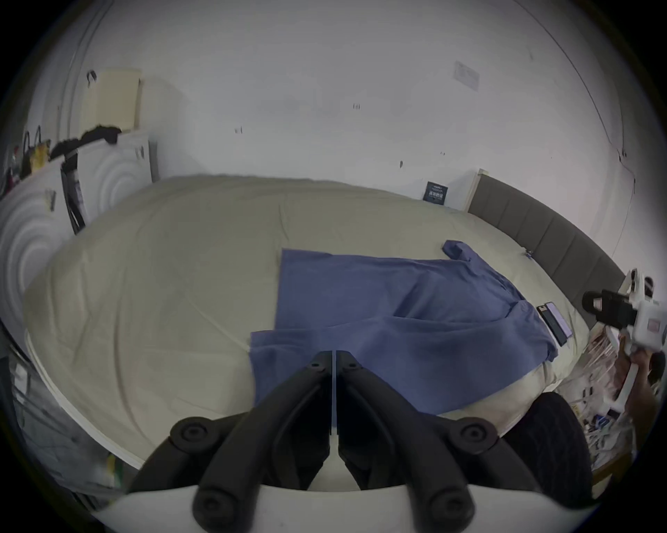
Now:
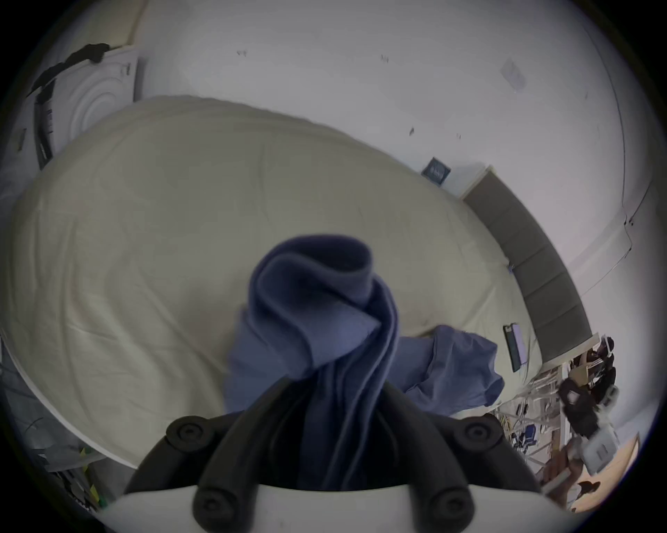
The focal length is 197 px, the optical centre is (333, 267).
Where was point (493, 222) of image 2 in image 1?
[500, 219]
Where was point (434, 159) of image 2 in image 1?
[429, 183]
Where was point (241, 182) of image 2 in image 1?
[268, 233]
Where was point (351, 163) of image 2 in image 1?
[355, 205]
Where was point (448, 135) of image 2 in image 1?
[433, 157]
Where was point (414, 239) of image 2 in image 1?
[426, 251]
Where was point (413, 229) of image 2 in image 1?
[423, 244]
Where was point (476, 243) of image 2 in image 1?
[488, 242]
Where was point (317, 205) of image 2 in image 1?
[334, 241]
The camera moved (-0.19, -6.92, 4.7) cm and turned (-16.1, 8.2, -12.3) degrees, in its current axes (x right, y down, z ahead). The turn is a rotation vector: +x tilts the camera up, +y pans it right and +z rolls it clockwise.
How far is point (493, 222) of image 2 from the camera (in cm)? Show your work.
Match in image 1: (500, 219)
Lens distortion: too large to triangulate
Estimated depth ≈ 86.9 cm
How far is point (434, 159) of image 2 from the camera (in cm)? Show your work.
Match in image 1: (429, 183)
Lens distortion: too large to triangulate
Estimated depth ≈ 100.1 cm
